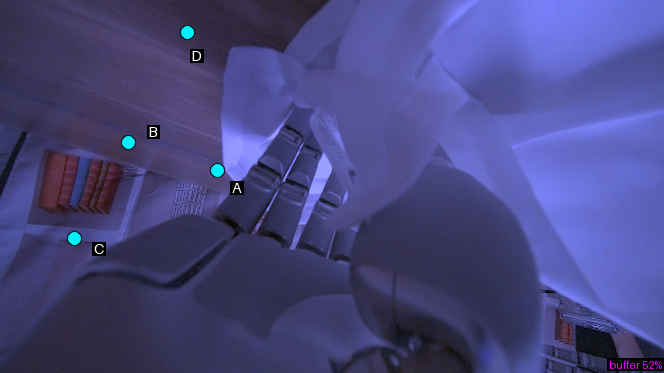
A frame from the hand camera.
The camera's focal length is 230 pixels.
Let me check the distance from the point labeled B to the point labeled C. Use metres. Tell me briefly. Close to 0.311 m.
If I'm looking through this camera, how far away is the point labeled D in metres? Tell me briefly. Depth: 0.124 m.
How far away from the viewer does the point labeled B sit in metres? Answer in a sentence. I'd say 0.342 m.
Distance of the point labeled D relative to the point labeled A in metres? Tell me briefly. Best guess: 0.286 m.
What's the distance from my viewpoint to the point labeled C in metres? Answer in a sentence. The camera is 0.476 m from the point labeled C.
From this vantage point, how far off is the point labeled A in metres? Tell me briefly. About 0.381 m from the camera.
